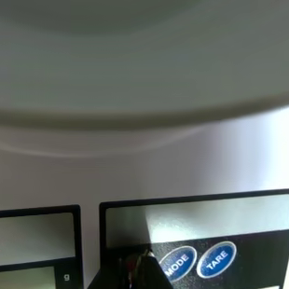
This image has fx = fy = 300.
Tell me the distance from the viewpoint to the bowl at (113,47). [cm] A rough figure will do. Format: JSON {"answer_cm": 8}
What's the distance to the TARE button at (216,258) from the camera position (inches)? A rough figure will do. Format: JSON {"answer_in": 4}
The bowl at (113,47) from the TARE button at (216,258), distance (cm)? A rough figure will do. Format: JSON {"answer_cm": 7}
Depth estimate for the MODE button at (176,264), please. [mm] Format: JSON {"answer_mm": 99}
